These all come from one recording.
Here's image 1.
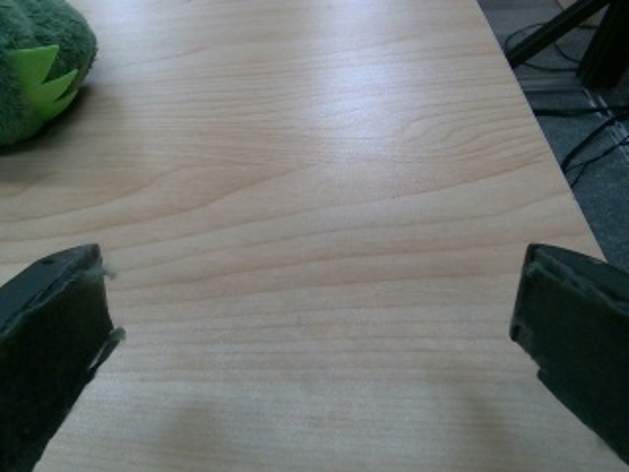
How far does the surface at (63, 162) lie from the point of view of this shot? 17.3 cm.
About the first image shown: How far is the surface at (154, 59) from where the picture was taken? 22.4 cm.
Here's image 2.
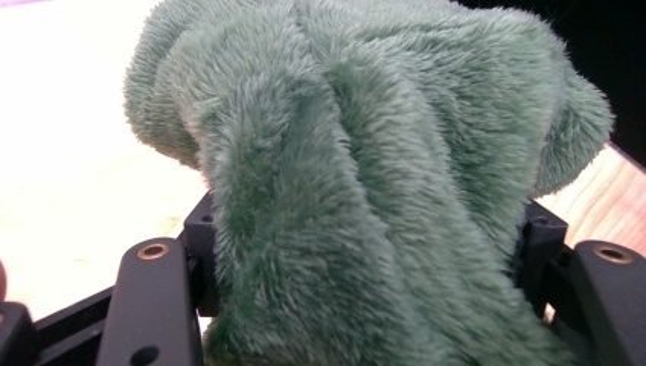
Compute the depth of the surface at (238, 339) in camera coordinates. 6.7 cm.
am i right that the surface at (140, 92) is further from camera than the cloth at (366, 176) Yes.
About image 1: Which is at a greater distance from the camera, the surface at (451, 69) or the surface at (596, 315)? The surface at (451, 69).
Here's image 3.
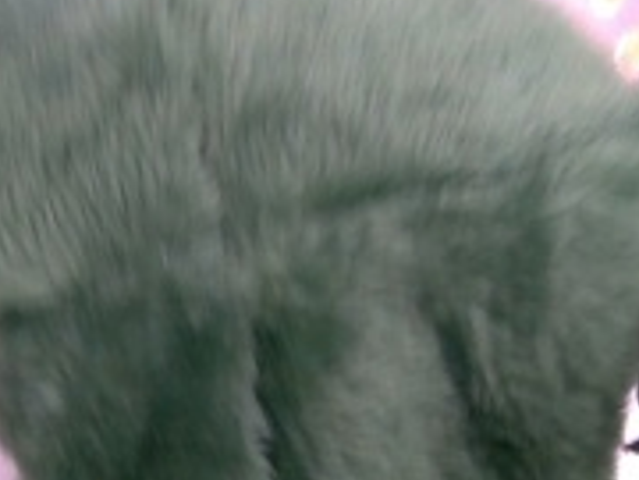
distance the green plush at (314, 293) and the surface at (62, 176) 3.0 cm.
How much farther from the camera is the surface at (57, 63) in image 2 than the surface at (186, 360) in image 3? 17.2 cm.
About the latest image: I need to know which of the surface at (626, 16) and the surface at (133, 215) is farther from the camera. The surface at (626, 16).
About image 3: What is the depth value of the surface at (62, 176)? 8.2 cm.
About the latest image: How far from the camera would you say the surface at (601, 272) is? 8.5 cm.
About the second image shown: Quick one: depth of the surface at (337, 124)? 6.5 cm.
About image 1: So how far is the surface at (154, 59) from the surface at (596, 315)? 22.8 cm.
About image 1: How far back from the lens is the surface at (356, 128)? 18.2 cm.
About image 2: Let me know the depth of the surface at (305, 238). 6.4 cm.
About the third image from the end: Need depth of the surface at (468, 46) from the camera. 22.0 cm.
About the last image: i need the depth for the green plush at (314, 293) 8.4 cm.
